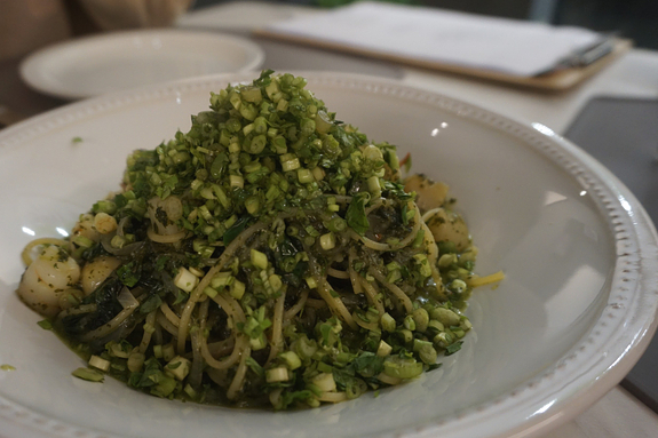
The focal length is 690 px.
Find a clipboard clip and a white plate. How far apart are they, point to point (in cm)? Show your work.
Clipboard clip: at (585, 55), depth ≈ 48.3 cm
White plate: at (134, 61), depth ≈ 51.3 cm
Offset in the image plane ≈ 32.3 cm
Depth offset = 51.3 − 48.3 = 3.0 cm
Total distance = √(offset in the image plane² + depth offset²) = √(32.3² + 3.0²) = 32.4 cm
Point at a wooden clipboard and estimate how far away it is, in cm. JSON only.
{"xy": [497, 77], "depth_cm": 47.3}
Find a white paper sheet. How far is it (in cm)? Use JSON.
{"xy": [444, 36], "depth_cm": 54.9}
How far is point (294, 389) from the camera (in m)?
0.261
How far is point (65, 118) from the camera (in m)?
0.343
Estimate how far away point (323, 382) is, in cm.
25.6
